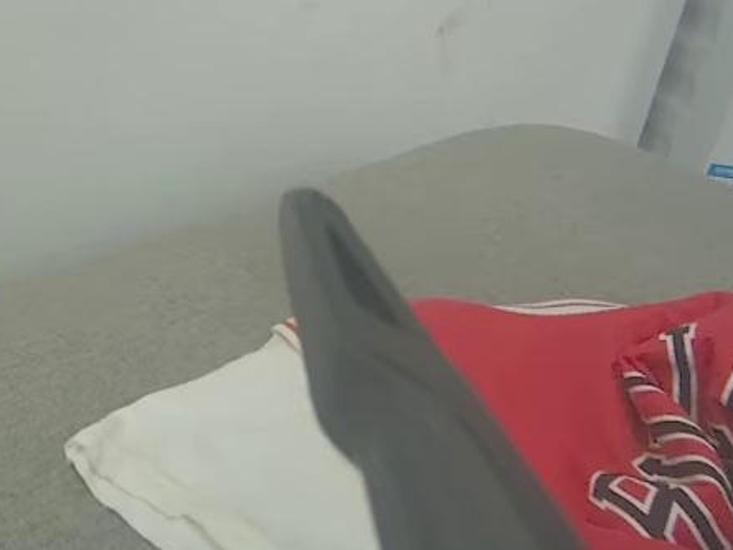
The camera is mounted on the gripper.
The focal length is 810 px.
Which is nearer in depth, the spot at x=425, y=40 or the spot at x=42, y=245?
spot at x=42, y=245
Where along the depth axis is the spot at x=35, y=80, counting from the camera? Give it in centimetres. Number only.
52.3
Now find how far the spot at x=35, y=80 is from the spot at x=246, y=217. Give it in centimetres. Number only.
18.2
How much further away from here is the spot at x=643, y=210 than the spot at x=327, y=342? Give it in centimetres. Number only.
50.0
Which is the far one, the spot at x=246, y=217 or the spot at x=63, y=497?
spot at x=246, y=217
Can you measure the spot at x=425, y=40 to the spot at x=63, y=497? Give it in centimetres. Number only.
62.7
